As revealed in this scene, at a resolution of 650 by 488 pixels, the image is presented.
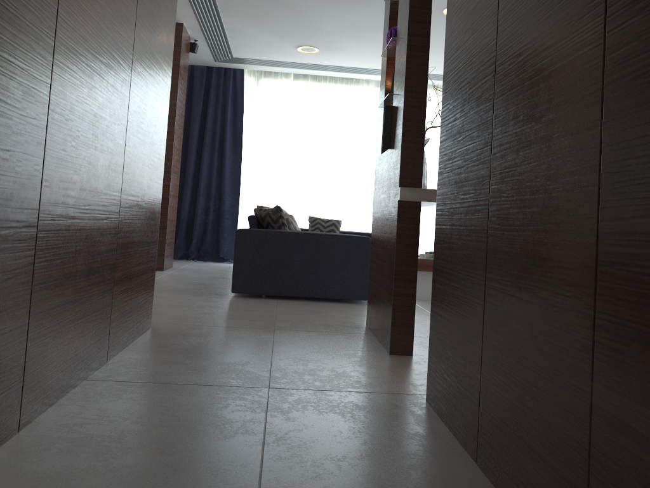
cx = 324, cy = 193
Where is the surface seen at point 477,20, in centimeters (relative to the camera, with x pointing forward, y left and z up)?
(161, -44, 50)

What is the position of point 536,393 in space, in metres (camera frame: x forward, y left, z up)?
(1.10, -0.41, -0.39)

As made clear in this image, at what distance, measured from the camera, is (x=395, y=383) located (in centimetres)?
207

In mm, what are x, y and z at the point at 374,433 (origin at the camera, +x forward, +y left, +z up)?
(1549, -136, -662)

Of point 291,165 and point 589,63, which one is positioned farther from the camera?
point 291,165

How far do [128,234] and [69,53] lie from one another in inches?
35.7

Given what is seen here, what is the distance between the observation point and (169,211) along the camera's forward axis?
575cm

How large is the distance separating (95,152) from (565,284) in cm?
146

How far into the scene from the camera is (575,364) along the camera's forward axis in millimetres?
961

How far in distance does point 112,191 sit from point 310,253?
2.24 m

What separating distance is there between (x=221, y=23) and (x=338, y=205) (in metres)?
2.89

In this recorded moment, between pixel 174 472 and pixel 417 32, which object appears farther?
pixel 417 32

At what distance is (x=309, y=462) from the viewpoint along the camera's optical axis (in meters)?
1.33

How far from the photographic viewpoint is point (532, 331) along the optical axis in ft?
3.70

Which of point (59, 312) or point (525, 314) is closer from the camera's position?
point (525, 314)

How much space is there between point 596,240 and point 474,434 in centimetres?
73

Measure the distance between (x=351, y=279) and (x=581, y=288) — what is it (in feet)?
10.6

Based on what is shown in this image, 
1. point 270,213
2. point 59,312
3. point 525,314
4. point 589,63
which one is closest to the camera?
point 589,63

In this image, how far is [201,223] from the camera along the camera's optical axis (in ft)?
24.0

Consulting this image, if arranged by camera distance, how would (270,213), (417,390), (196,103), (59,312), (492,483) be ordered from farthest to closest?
1. (196,103)
2. (270,213)
3. (417,390)
4. (59,312)
5. (492,483)

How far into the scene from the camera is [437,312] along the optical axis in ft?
5.95

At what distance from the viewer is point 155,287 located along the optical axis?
4.35 meters

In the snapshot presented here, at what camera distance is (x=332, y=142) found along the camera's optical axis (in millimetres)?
7605
